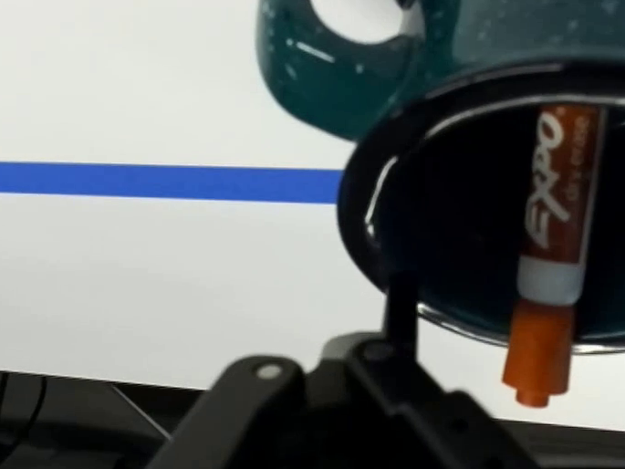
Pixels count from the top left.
nearest to cam (the point at <383, 259>|the cup at <584, 15>) ... The cup at <584, 15>.
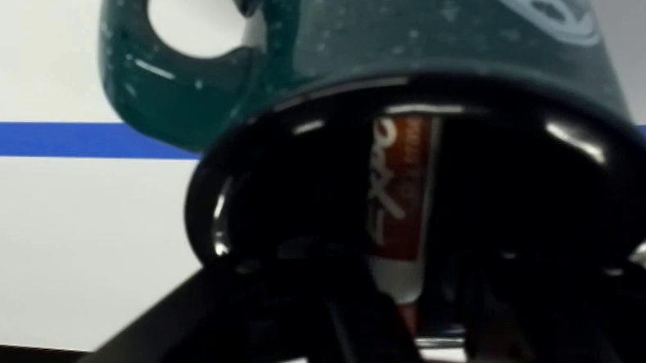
nearest to cam (the point at <467, 330>|the point at <447, 107>) ... The point at <447, 107>.
